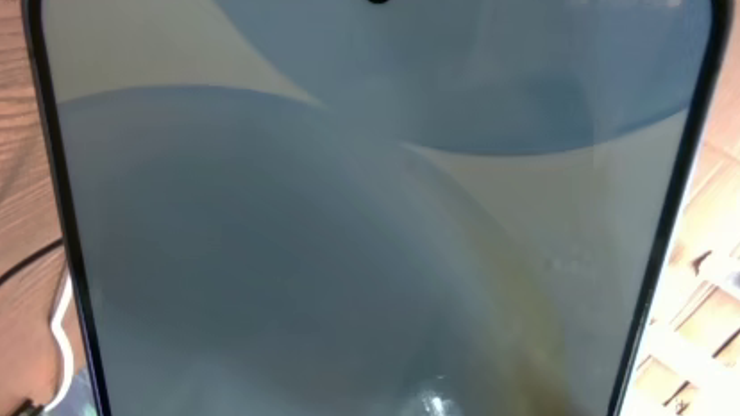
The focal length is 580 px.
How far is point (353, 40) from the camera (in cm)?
6.4
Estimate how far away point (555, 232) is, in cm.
7.3
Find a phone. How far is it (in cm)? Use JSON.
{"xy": [374, 133], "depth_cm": 6.8}
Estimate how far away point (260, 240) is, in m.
0.07
